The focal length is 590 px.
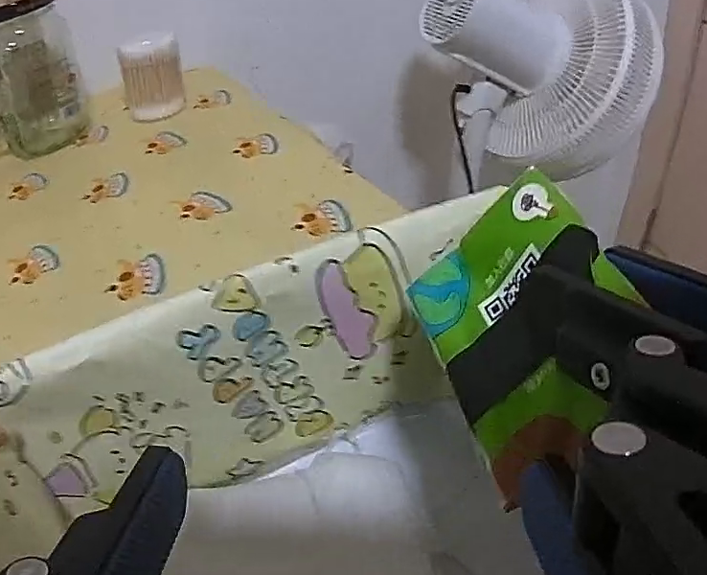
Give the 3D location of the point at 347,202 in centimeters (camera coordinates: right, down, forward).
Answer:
(-0.4, -5.4, 37.4)

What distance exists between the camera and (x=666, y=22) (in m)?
0.935

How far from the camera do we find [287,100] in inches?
27.18

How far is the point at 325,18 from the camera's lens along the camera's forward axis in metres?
0.653

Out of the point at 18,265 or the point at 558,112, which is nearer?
the point at 18,265

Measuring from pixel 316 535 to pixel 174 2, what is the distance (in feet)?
1.846

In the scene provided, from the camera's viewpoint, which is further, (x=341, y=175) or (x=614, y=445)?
(x=341, y=175)

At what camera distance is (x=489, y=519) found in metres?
0.195

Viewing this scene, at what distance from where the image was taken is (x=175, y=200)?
381 mm

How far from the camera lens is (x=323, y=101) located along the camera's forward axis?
2.354 feet

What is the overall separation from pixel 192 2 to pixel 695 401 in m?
0.623

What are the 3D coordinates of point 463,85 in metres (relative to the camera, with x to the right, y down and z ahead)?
(0.126, -0.231, 0.642)

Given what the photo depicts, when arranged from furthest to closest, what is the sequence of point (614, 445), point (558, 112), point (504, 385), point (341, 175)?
1. point (558, 112)
2. point (341, 175)
3. point (504, 385)
4. point (614, 445)

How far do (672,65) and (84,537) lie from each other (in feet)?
3.931

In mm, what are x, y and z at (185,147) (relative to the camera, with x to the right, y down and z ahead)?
(-132, -111, 444)

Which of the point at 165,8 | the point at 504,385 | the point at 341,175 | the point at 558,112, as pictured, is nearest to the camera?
the point at 504,385

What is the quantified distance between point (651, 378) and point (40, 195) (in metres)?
0.435

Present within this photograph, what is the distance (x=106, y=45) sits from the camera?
1.754 feet

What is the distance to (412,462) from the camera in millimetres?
209

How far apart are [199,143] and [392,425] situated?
1.035ft

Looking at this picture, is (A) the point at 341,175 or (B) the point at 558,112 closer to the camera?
(A) the point at 341,175

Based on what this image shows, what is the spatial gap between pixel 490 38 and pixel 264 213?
35.9cm

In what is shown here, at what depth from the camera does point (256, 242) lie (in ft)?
1.118
